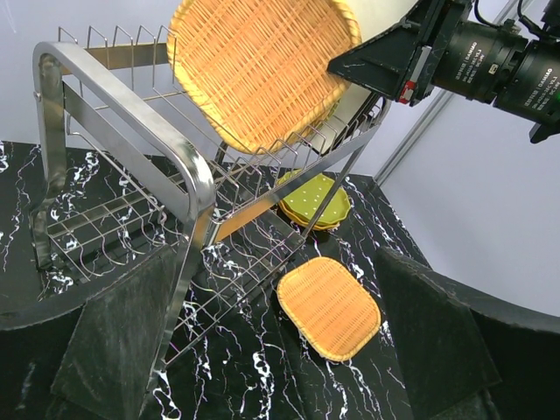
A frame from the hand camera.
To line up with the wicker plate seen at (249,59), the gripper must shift left.
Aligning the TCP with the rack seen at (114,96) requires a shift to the left.
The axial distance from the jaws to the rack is 13.0 centimeters.
